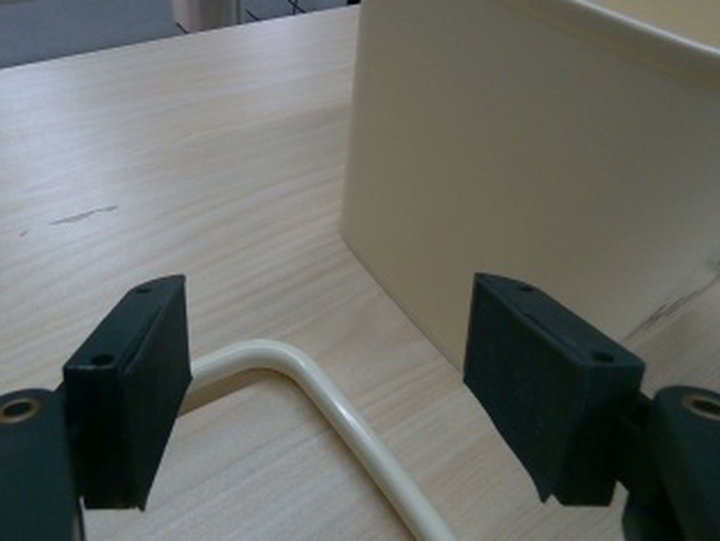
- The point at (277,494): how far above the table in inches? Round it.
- Its height is 0 inches.
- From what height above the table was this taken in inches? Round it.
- The camera is at 7 inches.
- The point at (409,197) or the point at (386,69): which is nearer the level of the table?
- It's the point at (409,197).
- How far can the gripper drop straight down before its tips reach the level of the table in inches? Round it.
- I'd estimate 4 inches.
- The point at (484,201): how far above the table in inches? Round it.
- It's 3 inches up.
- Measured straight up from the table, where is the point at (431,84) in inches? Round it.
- It's 4 inches up.
